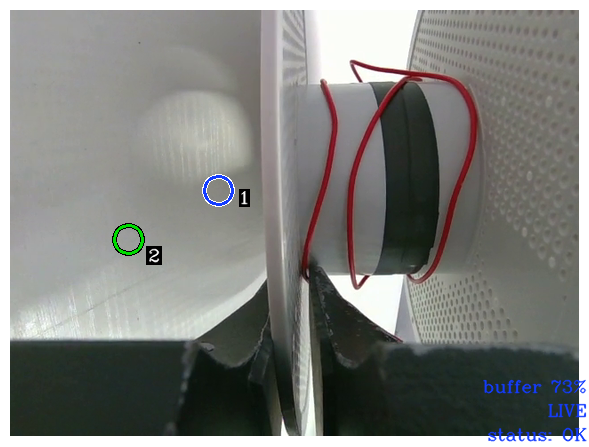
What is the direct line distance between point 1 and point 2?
5.7 centimeters.

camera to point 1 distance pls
19.7 centimeters.

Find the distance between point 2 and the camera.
15.1 centimeters.

